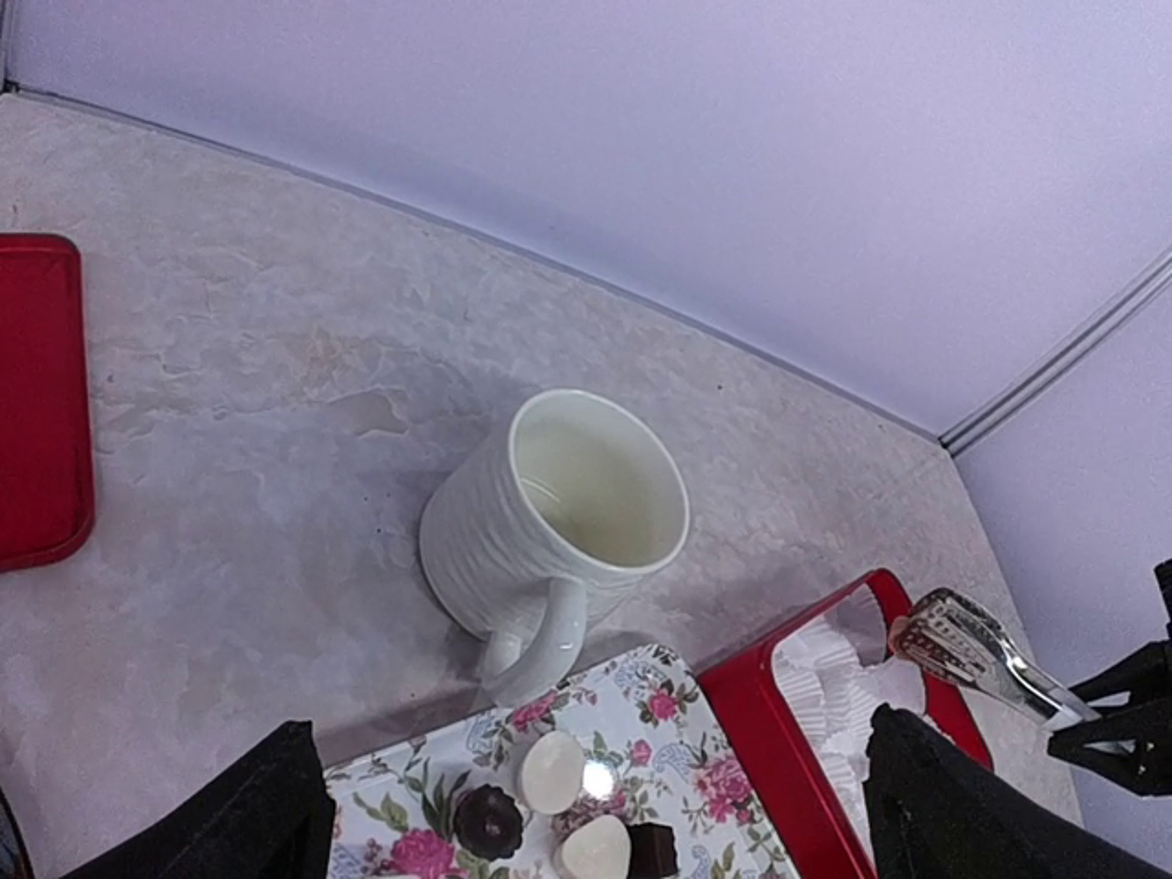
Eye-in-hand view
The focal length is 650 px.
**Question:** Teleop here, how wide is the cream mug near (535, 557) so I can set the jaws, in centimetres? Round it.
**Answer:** 12 cm

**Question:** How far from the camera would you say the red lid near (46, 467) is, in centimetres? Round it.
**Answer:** 20 cm

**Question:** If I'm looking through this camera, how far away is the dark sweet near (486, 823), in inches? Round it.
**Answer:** 8 in

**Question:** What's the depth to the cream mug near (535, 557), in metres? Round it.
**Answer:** 0.24 m

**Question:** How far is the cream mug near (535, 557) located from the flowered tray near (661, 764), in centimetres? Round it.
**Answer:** 14 cm

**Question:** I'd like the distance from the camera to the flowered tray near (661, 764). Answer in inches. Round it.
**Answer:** 11 in

